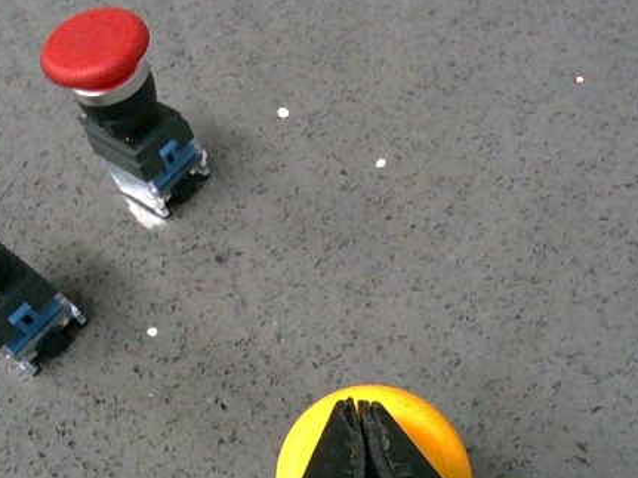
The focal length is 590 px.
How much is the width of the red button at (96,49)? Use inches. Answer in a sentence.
In reality, the red button at (96,49) is 1.5 in wide.
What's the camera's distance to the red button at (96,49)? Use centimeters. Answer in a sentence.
The depth of the red button at (96,49) is 20.4 cm.
